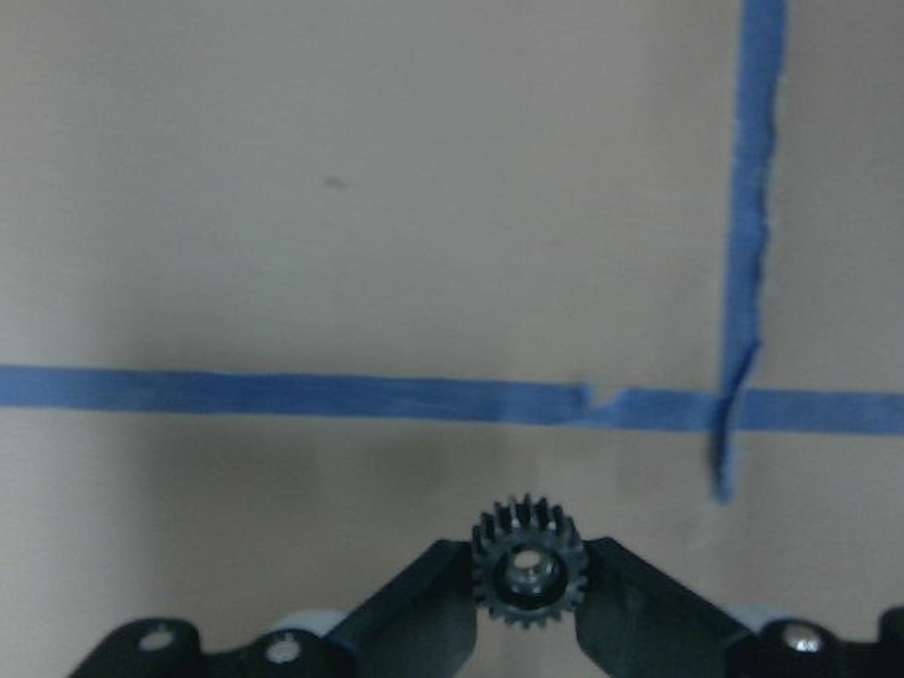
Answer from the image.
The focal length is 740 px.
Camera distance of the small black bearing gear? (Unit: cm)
13.7 cm
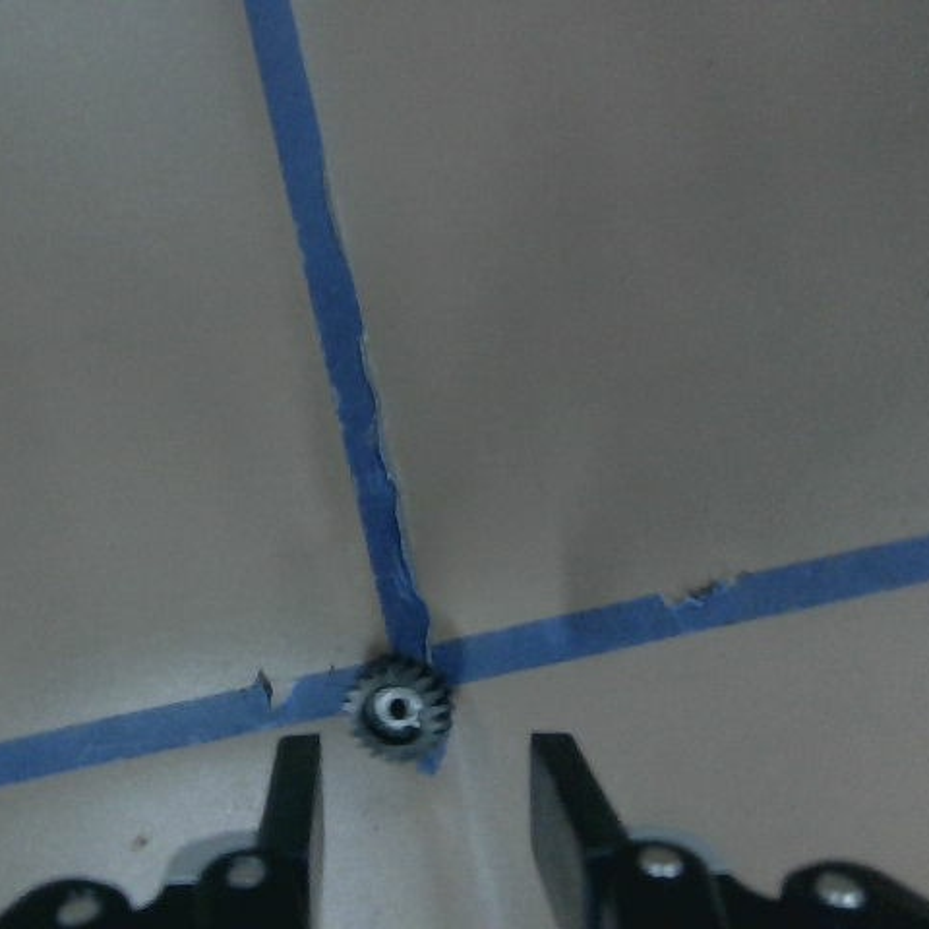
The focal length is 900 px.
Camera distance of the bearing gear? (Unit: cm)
19.8 cm
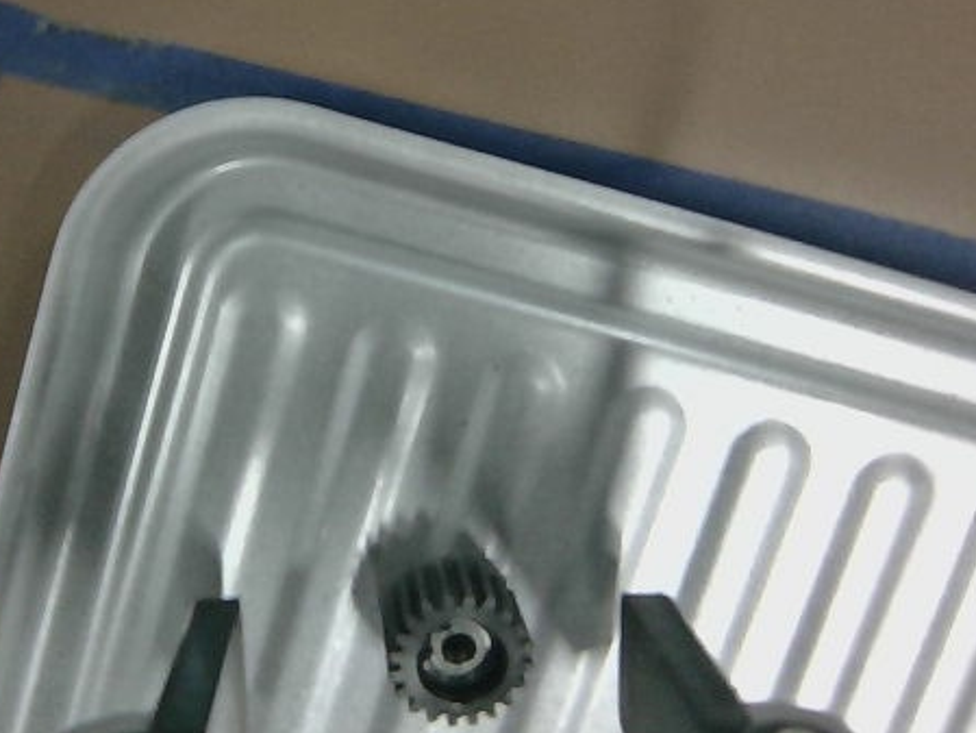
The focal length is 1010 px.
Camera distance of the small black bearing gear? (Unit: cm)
14.8 cm
